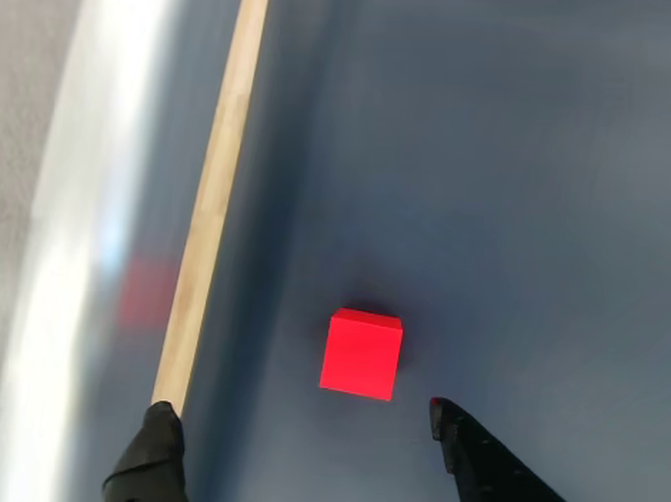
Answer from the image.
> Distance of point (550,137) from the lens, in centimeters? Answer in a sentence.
Judging by eye, point (550,137) is 13.2 cm from the camera.
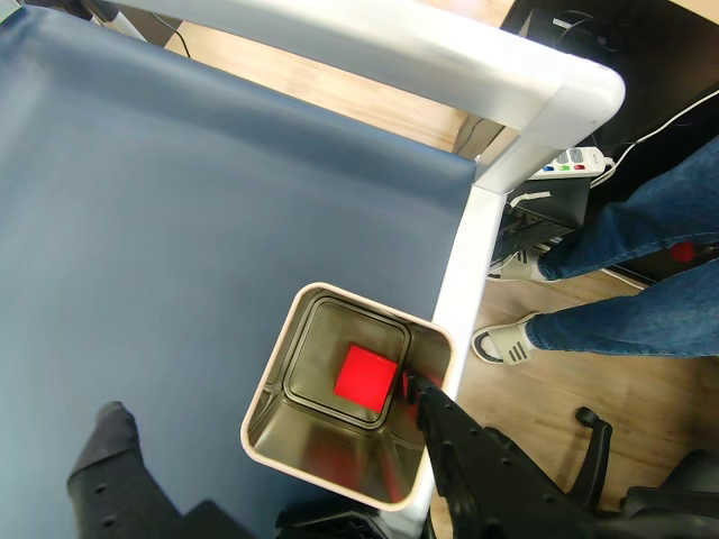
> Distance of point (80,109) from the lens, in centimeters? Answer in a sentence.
Judging by eye, point (80,109) is 17.2 cm from the camera.
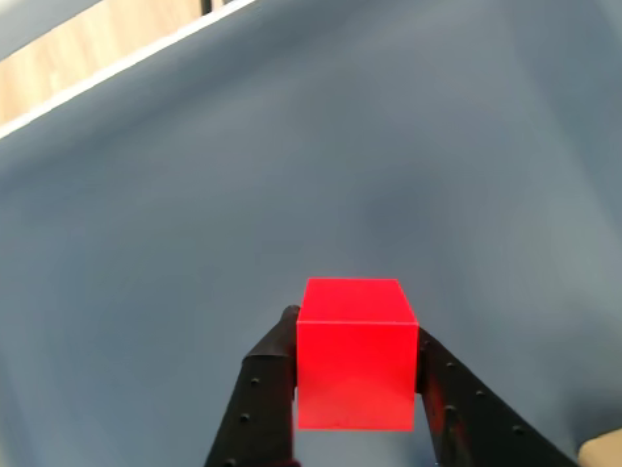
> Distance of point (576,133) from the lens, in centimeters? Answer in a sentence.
Judging by eye, point (576,133) is 16.9 cm from the camera.
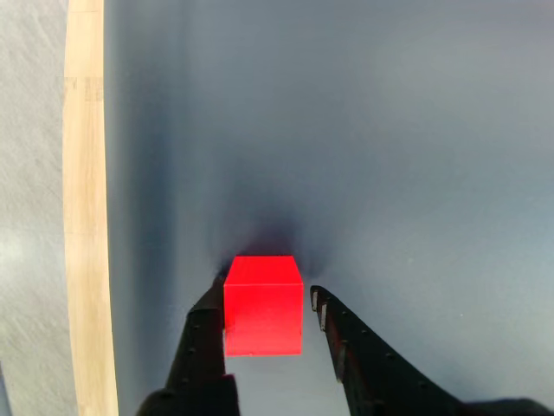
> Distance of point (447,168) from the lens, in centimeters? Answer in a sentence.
Judging by eye, point (447,168) is 12.9 cm from the camera.
